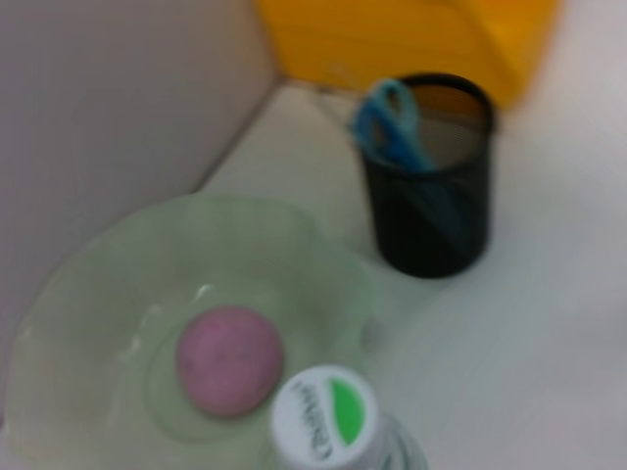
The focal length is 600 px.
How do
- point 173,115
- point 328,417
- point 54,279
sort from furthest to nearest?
point 173,115
point 54,279
point 328,417

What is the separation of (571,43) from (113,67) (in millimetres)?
374

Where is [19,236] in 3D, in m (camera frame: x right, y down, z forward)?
(-0.175, -0.001, 0.367)

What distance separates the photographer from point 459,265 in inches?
15.26

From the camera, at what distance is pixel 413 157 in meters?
0.362

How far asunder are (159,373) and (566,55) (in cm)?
41.1

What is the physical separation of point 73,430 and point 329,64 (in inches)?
13.44

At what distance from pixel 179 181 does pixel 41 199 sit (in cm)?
11.9

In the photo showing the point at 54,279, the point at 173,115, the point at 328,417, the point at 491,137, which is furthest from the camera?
the point at 173,115

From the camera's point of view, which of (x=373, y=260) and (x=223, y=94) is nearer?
(x=373, y=260)

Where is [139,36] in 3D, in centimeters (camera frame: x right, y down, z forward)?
(-11.0, -13.3, 39.7)

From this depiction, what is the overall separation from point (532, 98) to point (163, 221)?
0.304 m

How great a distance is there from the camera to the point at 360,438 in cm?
16.3

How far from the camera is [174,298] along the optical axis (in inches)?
16.49

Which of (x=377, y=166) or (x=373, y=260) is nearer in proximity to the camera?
(x=377, y=166)

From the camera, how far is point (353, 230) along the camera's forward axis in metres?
0.435

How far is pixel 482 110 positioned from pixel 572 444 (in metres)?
0.191

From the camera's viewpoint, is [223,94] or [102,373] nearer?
[102,373]

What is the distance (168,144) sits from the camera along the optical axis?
448 mm

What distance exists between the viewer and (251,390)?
1.117 ft

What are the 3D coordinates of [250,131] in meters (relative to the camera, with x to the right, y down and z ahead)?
(-0.049, -0.093, 0.522)

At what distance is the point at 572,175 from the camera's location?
428 mm

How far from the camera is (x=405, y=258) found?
0.391 m
